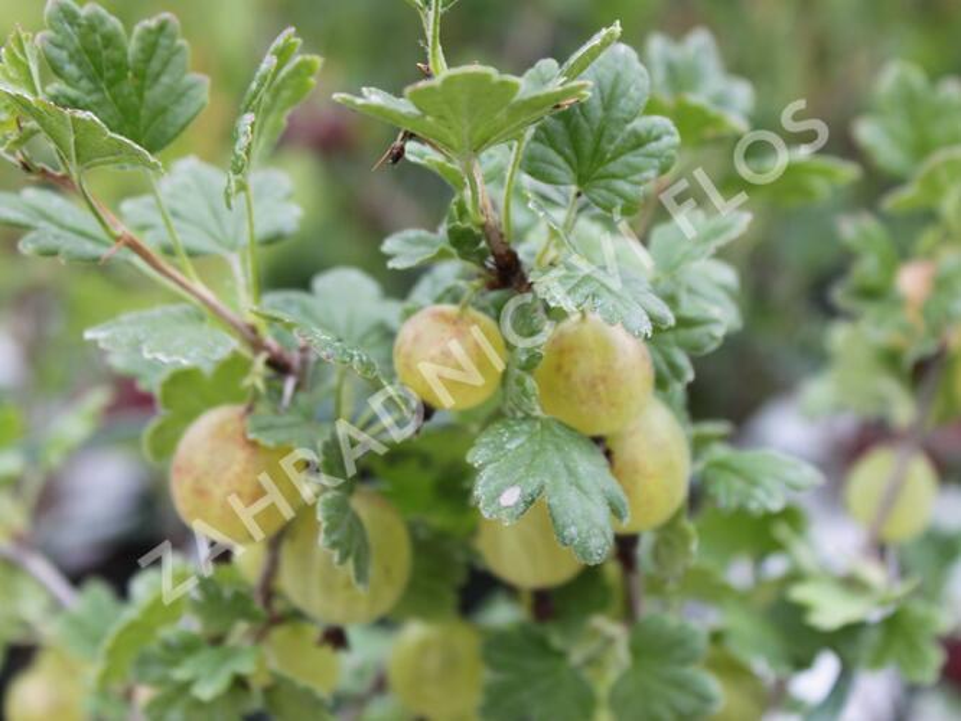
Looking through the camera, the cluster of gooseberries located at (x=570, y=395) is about 23cm away.
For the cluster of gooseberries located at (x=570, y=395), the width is 4cm.
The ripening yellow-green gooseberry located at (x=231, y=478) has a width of 2cm.
